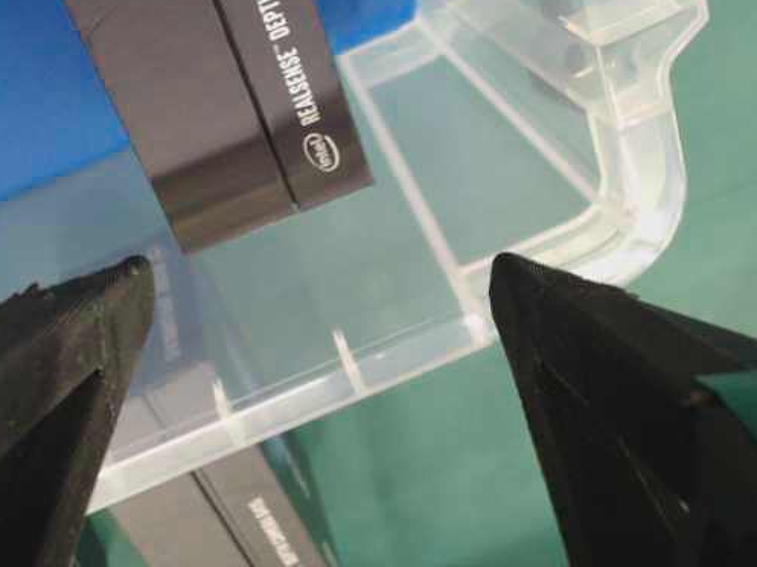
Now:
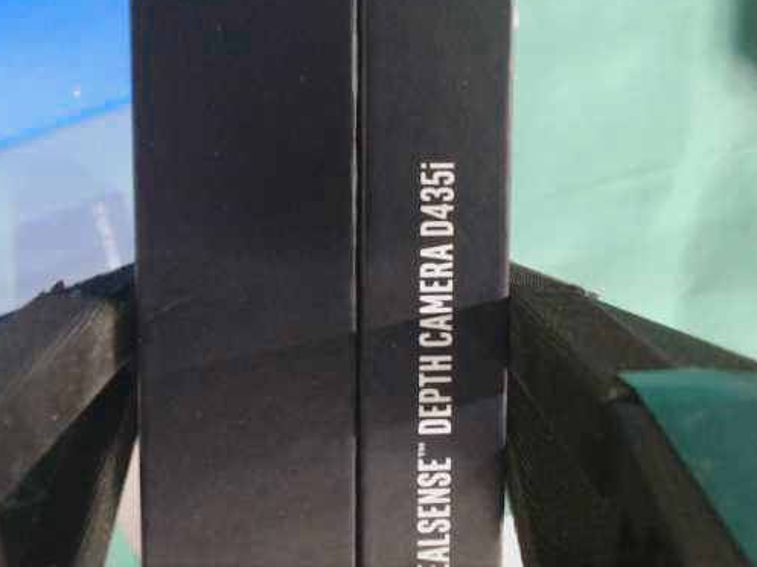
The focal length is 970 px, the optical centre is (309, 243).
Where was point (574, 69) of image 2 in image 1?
out of view
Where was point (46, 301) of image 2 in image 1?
on the gripper
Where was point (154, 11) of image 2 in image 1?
moved
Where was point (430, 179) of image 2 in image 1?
out of view
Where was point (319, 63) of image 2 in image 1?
out of view
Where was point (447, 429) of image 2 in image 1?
out of view
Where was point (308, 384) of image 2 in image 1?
out of view
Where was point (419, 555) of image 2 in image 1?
out of view
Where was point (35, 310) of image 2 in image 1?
on the gripper
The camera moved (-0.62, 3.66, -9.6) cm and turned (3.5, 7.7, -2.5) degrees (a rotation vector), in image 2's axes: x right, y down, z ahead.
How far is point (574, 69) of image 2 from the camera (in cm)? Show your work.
Same point in image 1: out of view, so can't triangulate
Depth by eye ~ 50.2 cm
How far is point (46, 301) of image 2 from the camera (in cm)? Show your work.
Same point in image 1: it moves with the camera, so can't triangulate
Depth by eye ~ 13.7 cm
